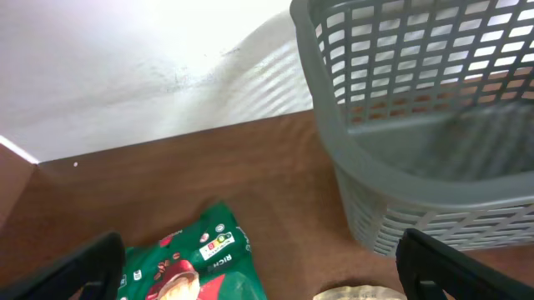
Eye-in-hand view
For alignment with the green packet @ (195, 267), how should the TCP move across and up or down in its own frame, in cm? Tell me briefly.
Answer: It's 9.3cm to the left and 22.0cm down.
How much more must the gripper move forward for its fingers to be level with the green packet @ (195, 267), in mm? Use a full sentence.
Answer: The approach-axis offset between the TCP and the green packet @ (195, 267) is 178mm.
